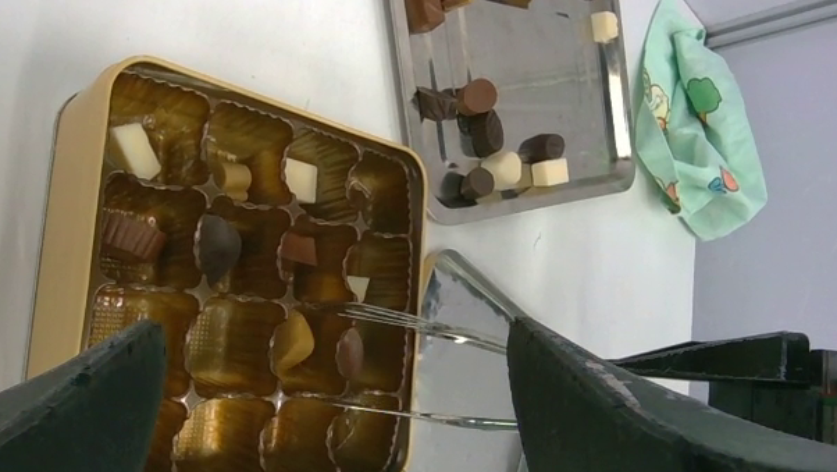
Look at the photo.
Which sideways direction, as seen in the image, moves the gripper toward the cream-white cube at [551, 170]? right
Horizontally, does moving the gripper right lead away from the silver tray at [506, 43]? No
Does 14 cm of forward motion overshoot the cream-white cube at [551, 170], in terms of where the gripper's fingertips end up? No
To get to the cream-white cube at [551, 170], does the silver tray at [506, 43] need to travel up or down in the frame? down
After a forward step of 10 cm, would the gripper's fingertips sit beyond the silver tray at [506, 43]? No
